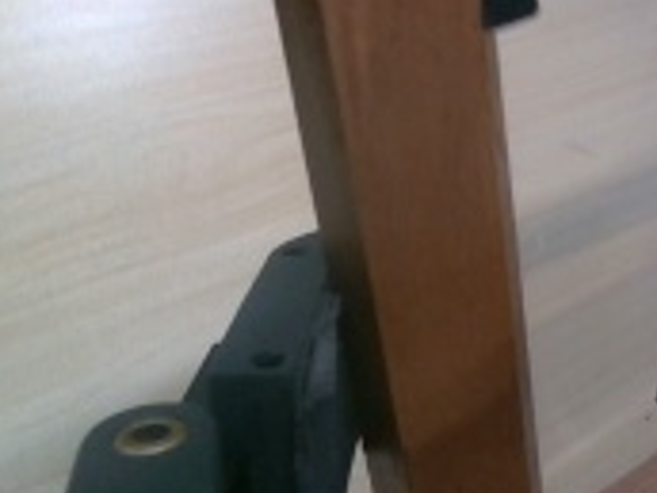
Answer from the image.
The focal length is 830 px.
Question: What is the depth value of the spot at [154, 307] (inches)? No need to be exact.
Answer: Estimated at 8 inches.

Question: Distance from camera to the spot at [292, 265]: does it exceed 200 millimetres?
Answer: no

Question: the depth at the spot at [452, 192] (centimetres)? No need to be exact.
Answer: Roughly 8 centimetres.

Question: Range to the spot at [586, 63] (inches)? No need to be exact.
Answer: Around 4 inches.

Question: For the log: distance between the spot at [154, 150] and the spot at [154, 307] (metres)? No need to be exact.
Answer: ~0.05 metres

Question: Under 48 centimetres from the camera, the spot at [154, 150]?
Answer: yes

